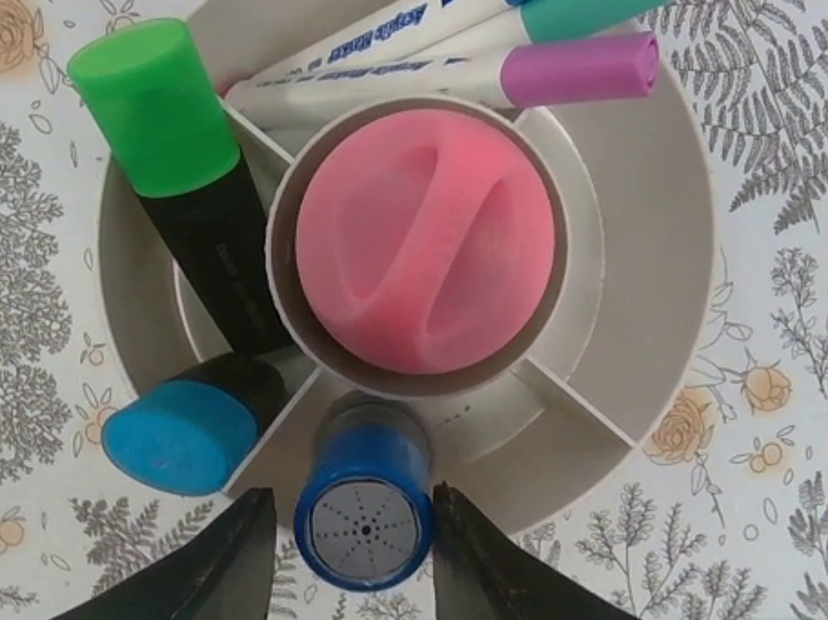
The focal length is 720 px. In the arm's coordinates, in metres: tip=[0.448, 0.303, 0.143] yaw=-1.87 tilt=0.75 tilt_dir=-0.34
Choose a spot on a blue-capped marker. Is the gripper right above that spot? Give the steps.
Blue-capped marker: pixel (364, 504)
Spot straight below the gripper: (352, 503)
Offset right in the image ≈ 0.002 m
Offset up in the image ≈ 0.003 m
Image right, in the arm's axes = (cos(yaw), sin(yaw)) = (cos(-1.87), sin(-1.87)) = (-0.295, -0.956)
Image up, in the arm's axes = (-sin(yaw), cos(yaw)) = (0.956, -0.295)
Move = offset right × image right + offset up × image up = 0.002 × (-0.295, -0.956) + 0.003 × (0.956, -0.295) = (0.002, -0.003) m
Target = tip + move = (0.448, 0.303) + (0.002, -0.003) = (0.450, 0.300) m
Length of the move = √(0.002² + (-0.003)²) = 0.004 m
Lined up (within 0.02 m)? 0.004 < 0.02, so yes
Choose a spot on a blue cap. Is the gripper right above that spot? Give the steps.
Blue cap: pixel (186, 435)
Spot straight below the gripper: (352, 503)
Offset right in the image ≈ -0.032 m
Offset up in the image ≈ 0.016 m
Image right, in the arm's axes = (cos(yaw), sin(yaw)) = (cos(-1.87), sin(-1.87)) = (-0.295, -0.956)
Image up, in the arm's axes = (-sin(yaw), cos(yaw)) = (0.956, -0.295)
Move = offset right × image right + offset up × image up = -0.032 × (-0.295, -0.956) + 0.016 × (0.956, -0.295) = (0.025, 0.026) m
Target = tip + move = (0.448, 0.303) + (0.025, 0.026) = (0.473, 0.329) m
Length of the move = √(0.025² + 0.026²) = 0.036 m
Lined up (within 0.02 m)? 0.036 ≥ 0.02, so no
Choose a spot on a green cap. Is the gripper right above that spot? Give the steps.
Green cap: pixel (142, 80)
Spot straight below the gripper: (352, 503)
Offset right in the image ≈ -0.042 m
Offset up in the image ≈ 0.086 m
Image right, in the arm's axes = (cos(yaw), sin(yaw)) = (cos(-1.87), sin(-1.87)) = (-0.295, -0.956)
Image up, in the arm's axes = (-sin(yaw), cos(yaw)) = (0.956, -0.295)
Move = offset right × image right + offset up × image up = -0.042 × (-0.295, -0.956) + 0.086 × (0.956, -0.295) = (0.095, 0.015) m
Target = tip + move = (0.448, 0.303) + (0.095, 0.015) = (0.543, 0.318) m
Length of the move = √(0.095² + 0.015²) = 0.096 m
Lined up (within 0.02 m)? 0.096 ≥ 0.02, so no
